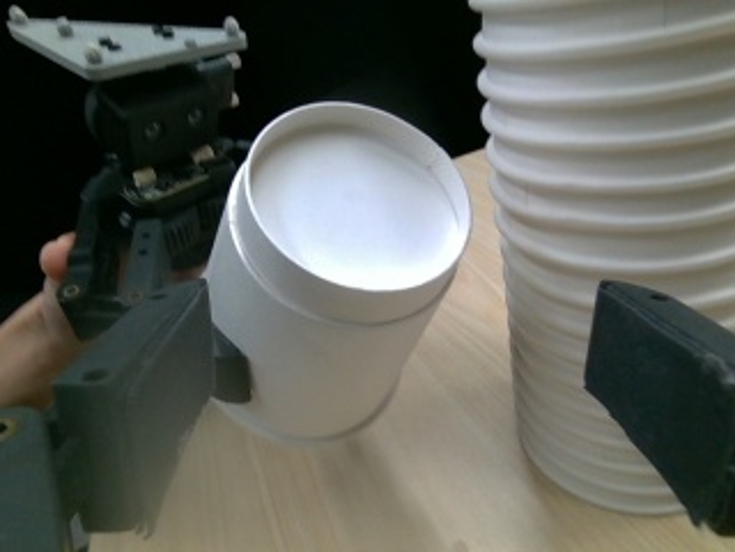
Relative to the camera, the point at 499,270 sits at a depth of 36.2 cm.
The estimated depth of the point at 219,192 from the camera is 21.0 cm.
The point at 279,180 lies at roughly 12.3 cm from the camera.
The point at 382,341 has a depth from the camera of 13.2 cm.
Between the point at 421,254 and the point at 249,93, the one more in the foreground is the point at 421,254.
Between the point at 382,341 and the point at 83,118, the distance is 118.8 cm.
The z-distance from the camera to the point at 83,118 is 107.4 cm.
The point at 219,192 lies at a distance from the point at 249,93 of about 101.0 cm.
